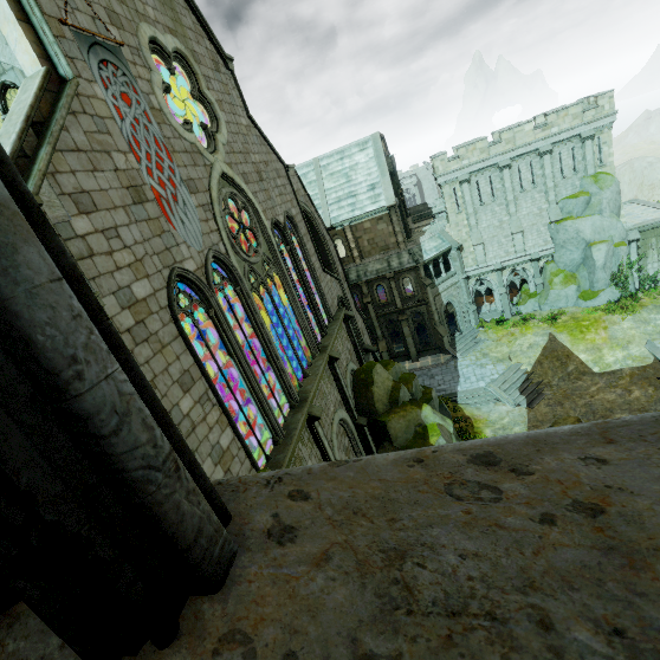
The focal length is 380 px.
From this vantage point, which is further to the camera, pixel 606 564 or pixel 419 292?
pixel 419 292

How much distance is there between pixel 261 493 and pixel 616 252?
3939cm

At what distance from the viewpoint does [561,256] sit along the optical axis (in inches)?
1332

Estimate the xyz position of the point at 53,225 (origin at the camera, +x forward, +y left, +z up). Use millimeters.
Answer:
(7315, 5291, 2003)

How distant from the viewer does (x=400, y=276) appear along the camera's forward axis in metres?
34.4

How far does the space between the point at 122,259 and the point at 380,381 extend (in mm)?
17114

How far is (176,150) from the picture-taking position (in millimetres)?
12145

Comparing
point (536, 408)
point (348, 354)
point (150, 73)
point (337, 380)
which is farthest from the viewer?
point (536, 408)

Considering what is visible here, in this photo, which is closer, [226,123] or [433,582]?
[433,582]

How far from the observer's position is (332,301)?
81.5ft

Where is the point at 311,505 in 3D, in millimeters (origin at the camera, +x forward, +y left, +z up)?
(1248, 61, -584)

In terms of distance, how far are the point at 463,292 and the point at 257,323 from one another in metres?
27.9

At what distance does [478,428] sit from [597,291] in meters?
17.5

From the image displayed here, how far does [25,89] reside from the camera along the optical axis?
8.25 meters

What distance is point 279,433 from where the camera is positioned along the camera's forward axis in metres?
13.7

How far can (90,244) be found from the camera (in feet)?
26.8

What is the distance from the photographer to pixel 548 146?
31277 mm

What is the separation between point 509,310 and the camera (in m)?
36.9

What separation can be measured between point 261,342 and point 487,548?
45.6 ft

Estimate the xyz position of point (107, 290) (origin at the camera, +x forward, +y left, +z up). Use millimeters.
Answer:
(8255, 4838, 857)

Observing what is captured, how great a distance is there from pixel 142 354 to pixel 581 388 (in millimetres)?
29643

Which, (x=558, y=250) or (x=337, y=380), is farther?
(x=558, y=250)

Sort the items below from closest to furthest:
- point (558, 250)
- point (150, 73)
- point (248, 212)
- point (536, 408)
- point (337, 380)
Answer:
point (150, 73), point (248, 212), point (337, 380), point (536, 408), point (558, 250)
